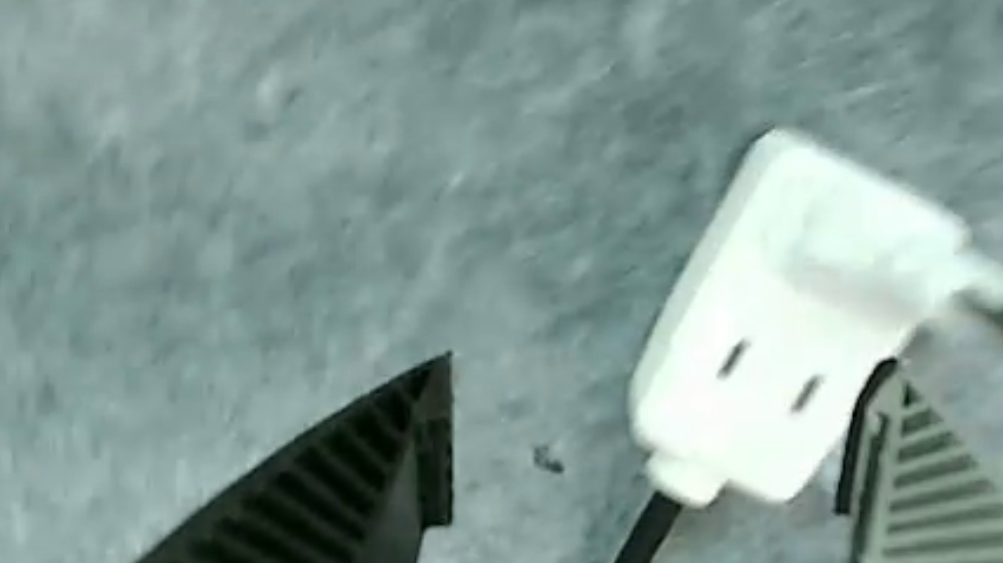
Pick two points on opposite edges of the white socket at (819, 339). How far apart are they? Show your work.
Physical size: about 4.9 cm
Opposite edges: (739, 489), (902, 186)
Apparent size = sqrt((902 - 739)^2 + (489 - 186)^2) = 344 px
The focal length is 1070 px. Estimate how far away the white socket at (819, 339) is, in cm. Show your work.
Distance = focal length * physical size / apparent size = 1070 * 4.9 / 344 = 15.2 cm
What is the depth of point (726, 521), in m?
0.176
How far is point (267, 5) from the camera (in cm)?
16.2
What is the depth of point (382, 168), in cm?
16.7
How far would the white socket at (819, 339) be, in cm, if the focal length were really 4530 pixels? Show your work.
Distance = focal length * physical size / apparent size = 4530 * 4.9 / 344 = 64.5 cm
